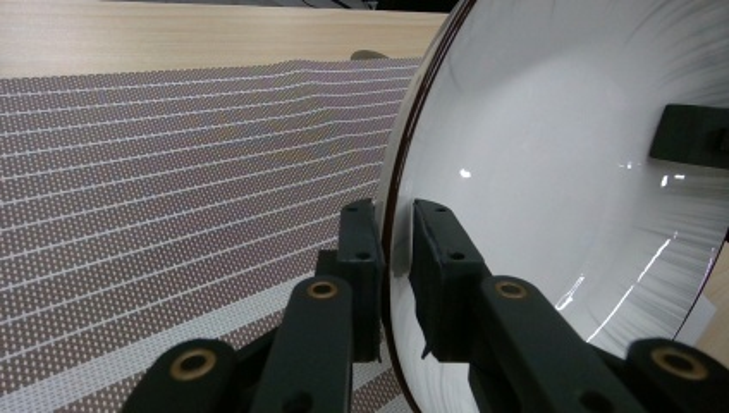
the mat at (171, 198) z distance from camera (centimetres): 18.2
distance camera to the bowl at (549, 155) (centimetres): 15.6
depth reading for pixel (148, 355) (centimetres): 14.2
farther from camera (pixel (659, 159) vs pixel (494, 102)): pixel (659, 159)
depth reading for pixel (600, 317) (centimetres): 19.0
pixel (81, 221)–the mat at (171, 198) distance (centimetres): 3.7
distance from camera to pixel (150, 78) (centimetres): 21.9
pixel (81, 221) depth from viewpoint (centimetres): 16.1
